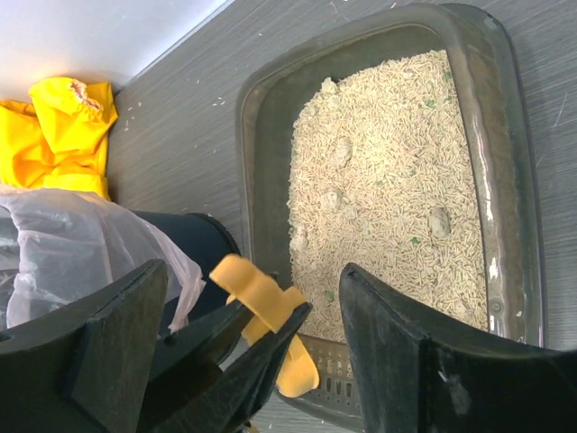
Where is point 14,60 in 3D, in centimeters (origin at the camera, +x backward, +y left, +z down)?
(-64.5, 47.9, -27.3)

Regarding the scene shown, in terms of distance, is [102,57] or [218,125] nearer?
[218,125]

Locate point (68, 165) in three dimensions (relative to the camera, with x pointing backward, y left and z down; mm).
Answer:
(-766, 451, -105)

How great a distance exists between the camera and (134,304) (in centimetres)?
10.6

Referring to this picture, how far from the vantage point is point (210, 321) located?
0.231 metres

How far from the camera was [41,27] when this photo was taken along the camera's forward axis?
586 mm

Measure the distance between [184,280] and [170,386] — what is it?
0.648ft

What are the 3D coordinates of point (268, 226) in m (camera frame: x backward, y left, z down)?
(-0.432, 0.023, 0.012)

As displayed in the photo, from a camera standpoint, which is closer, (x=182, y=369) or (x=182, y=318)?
(x=182, y=369)

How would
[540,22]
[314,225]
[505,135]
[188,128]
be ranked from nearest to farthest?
[505,135], [540,22], [314,225], [188,128]

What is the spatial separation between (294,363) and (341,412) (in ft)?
0.341

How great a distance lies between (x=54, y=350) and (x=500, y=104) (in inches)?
12.09

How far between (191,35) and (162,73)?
8.6 centimetres

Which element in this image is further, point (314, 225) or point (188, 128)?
point (188, 128)

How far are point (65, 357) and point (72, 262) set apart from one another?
0.990ft

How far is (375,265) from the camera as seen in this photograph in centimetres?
38.8

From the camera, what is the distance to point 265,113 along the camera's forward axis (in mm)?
440

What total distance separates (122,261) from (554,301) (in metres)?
0.378

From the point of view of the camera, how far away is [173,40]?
65.3 centimetres

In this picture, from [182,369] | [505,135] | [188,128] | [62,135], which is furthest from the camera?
[62,135]

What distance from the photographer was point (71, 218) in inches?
14.00

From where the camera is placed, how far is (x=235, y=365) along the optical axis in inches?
8.54

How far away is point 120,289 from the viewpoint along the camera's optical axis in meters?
0.107
